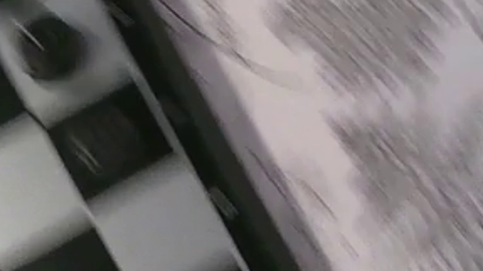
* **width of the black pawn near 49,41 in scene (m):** 0.018
